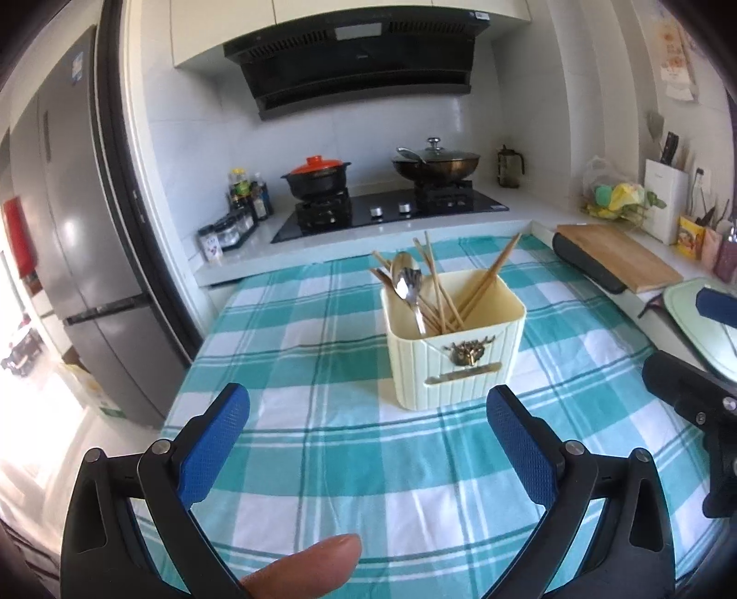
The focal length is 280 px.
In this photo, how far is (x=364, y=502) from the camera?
252 mm

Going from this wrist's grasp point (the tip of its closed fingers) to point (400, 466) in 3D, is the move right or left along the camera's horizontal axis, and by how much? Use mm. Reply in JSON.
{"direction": "right", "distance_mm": 40}

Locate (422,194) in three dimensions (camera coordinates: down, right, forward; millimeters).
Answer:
(-388, 198, 935)

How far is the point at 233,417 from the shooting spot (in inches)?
3.76

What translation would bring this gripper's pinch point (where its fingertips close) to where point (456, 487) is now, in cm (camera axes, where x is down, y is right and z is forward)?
(16.0, 9.7, 11.8)

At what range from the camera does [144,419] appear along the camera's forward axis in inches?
44.54

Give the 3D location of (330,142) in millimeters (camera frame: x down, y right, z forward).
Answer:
(-702, -154, 1078)

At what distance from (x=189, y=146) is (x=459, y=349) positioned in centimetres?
100.8

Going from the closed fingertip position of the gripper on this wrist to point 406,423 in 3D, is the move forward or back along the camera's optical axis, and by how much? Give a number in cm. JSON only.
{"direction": "forward", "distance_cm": 20.2}

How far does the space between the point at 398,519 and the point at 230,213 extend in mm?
1088

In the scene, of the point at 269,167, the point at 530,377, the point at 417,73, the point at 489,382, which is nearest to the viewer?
the point at 489,382

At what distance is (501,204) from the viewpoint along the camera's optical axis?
81.6 centimetres

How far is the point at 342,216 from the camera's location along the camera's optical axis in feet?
2.985

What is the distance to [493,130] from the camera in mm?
1034

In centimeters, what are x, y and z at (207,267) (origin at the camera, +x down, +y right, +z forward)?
(-11.3, -48.3, 76.7)

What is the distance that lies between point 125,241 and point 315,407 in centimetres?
76.2

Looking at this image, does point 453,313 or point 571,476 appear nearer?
point 571,476

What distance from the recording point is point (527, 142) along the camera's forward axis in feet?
2.901

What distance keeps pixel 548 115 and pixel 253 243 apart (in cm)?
113.7

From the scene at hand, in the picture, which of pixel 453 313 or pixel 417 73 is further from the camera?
pixel 417 73

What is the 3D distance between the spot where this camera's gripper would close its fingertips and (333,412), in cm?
26.1

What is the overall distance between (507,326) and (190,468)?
0.970 feet

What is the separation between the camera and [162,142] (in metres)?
0.572

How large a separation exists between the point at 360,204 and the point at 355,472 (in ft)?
3.053

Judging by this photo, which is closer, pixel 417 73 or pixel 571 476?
pixel 571 476

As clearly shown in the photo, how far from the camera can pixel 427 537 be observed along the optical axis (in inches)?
8.16

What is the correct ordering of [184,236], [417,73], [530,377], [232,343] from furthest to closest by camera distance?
1. [417,73]
2. [184,236]
3. [232,343]
4. [530,377]
